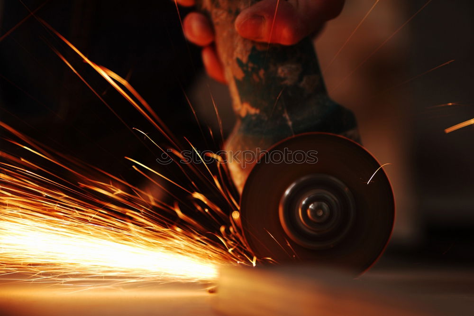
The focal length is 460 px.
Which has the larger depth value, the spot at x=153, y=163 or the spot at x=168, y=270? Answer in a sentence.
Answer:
The spot at x=153, y=163 is further away.
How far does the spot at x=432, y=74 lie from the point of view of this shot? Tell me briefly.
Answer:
Roughly 49.6 cm from the viewpoint.
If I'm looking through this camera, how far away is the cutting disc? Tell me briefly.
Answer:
Roughly 36.4 cm.
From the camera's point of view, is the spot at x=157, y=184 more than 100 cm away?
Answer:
No
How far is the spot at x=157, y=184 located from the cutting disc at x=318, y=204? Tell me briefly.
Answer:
Approximately 18.8 cm.
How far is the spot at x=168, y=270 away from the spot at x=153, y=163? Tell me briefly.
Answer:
Best guess: 12.7 cm.
